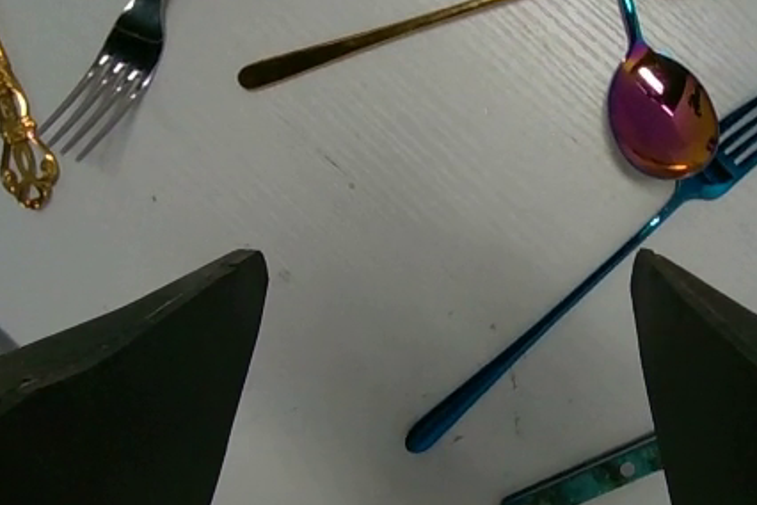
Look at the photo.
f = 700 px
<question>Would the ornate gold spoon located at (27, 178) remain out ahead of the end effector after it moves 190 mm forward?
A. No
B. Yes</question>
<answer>A.</answer>
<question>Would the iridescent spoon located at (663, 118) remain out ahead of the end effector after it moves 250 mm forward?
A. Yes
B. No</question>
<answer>B.</answer>
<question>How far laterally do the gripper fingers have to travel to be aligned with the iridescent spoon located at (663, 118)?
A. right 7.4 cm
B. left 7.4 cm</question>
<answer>A.</answer>
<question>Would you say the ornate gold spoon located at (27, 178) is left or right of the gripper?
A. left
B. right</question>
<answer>A.</answer>
